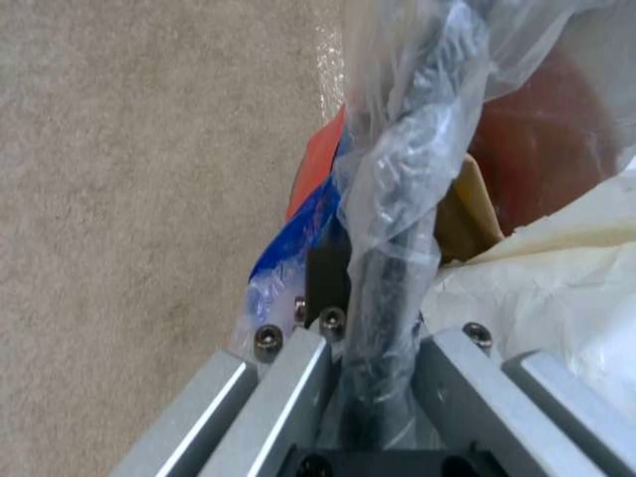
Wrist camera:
Check whether the distance from the camera to the spot at pixel (123, 73) is below 99 cm. Yes
Please compare the spot at pixel (59, 420) and the spot at pixel (177, 84) and say which is nearer to the camera. Use a full sentence. Weighing the spot at pixel (59, 420) against the spot at pixel (177, 84) for camera distance, the nearer is the spot at pixel (59, 420).
farther from camera: the spot at pixel (124, 49) or the spot at pixel (148, 315)? Use a full sentence. Measured from the camera, the farther of the spot at pixel (124, 49) and the spot at pixel (148, 315) is the spot at pixel (124, 49).
Which one is more distant from the lens: the spot at pixel (64, 76) or the spot at pixel (296, 384)? Use a full sentence. Comparing the spot at pixel (296, 384) and the spot at pixel (64, 76), the more distant object is the spot at pixel (64, 76).
Tell me the distance between the spot at pixel (59, 420) and the spot at pixel (177, 84). I need it in centimetres. No need to be exact. Use a full sentence. The actual distance between the spot at pixel (59, 420) and the spot at pixel (177, 84) is close to 34 cm.
